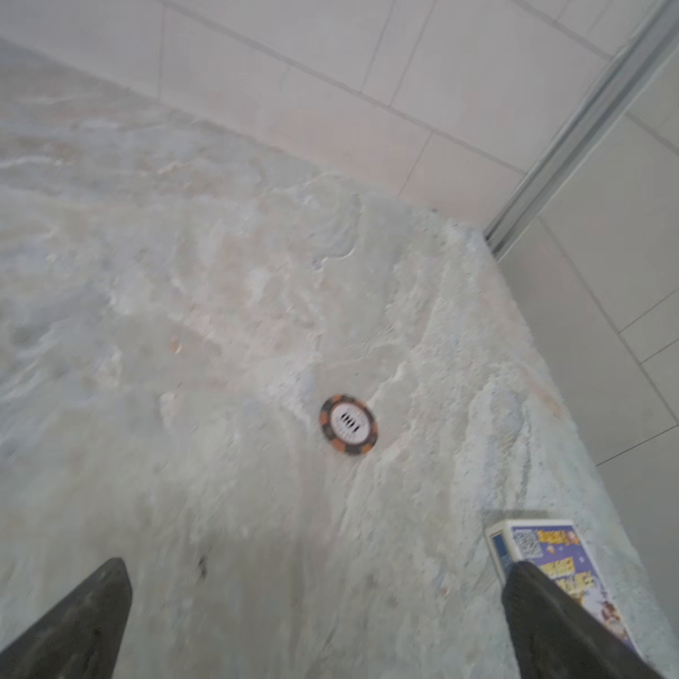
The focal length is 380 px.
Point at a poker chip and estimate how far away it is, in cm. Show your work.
Position in the image: (347, 420)
Edge pixels: (328, 399), (369, 450)
Span in pixels = √((369 − 328)² + (450 − 399)²) = 65 px
Real span ≈ 4.0 cm
Distance = focal length × real span / span in pixels = 380 × 4.0 / 65 = 23.4 cm
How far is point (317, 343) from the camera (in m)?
0.278
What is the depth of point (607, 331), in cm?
35.8
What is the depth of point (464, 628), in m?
0.195
